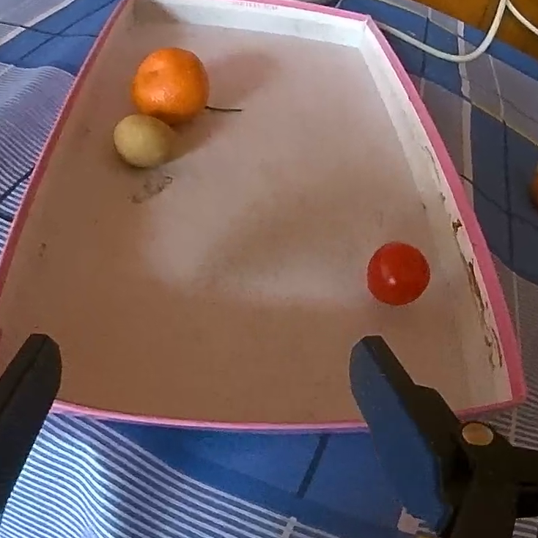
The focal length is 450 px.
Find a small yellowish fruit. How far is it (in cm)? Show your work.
Position in the image: (144, 139)
Opposite edges: (113, 132), (171, 151)
Size in the image = sqrt((171 - 113)**2 + (151 - 132)**2) = 61 px
Physical size ~ 2.9 cm
Distance = focal length * physical size / size in the image = 450 * 2.9 / 61 = 21.4 cm
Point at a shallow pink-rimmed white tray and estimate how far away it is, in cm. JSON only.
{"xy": [419, 116], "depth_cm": 23.1}
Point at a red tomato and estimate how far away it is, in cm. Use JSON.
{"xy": [397, 273], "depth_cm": 16.3}
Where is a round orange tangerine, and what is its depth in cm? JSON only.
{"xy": [169, 86], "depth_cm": 21.7}
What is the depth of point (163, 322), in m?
0.165
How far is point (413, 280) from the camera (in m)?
0.162
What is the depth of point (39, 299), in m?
0.164
